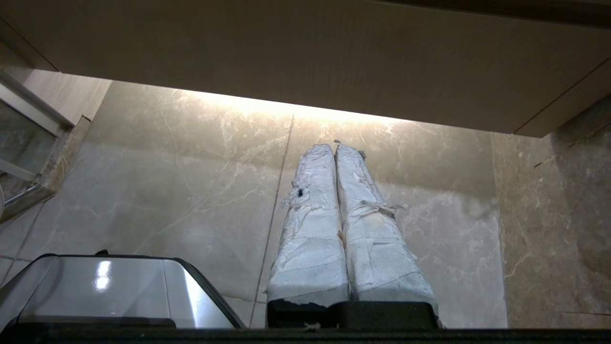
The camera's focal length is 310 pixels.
Camera distance of pixel 413,188?
(a) 42 cm (b) 76 cm (c) 24 cm (d) 137 cm
(b) 76 cm
Which one is less deep in the scene, pixel 442,49 or pixel 207,54?
(a) pixel 442,49 (b) pixel 207,54
(a) pixel 442,49
Work out how far pixel 282,91 is from the camera's viewpoint.
(a) 60 cm (b) 41 cm
(a) 60 cm
Any idea how far pixel 114,277 is from pixel 207,54?
(a) 142 cm (b) 38 cm (c) 74 cm
(b) 38 cm
